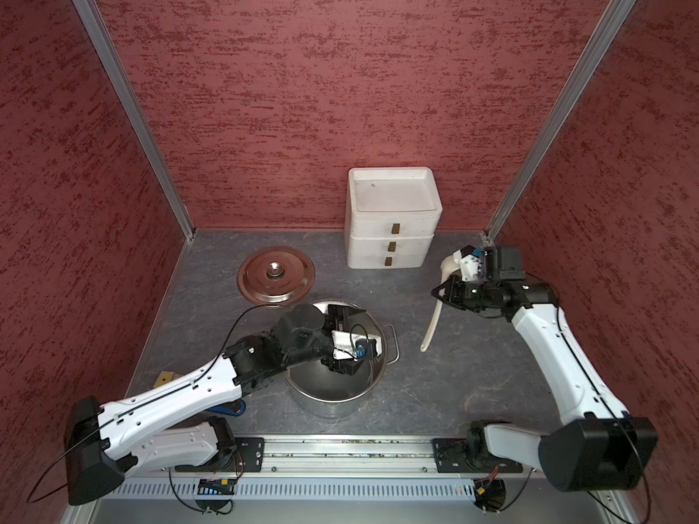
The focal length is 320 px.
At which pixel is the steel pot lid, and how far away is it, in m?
(271, 277), 1.080 m
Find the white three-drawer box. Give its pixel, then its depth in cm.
(392, 215), 93.3 cm
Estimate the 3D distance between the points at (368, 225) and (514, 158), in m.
0.537
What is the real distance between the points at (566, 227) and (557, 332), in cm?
55.9
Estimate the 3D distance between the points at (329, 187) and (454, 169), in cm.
42.5
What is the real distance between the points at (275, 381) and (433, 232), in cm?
71.0
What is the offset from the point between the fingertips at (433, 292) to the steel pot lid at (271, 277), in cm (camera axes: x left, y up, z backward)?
45.6, 2.5, -28.0
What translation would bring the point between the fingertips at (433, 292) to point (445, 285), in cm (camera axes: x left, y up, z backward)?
-1.5, 2.1, 4.3
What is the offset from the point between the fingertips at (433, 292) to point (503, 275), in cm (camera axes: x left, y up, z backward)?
-6.7, 5.3, 19.7
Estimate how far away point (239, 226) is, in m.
1.264
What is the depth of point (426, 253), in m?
1.079
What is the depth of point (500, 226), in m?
1.222
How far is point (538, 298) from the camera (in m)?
0.531
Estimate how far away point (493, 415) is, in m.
0.823
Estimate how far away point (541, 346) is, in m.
0.491
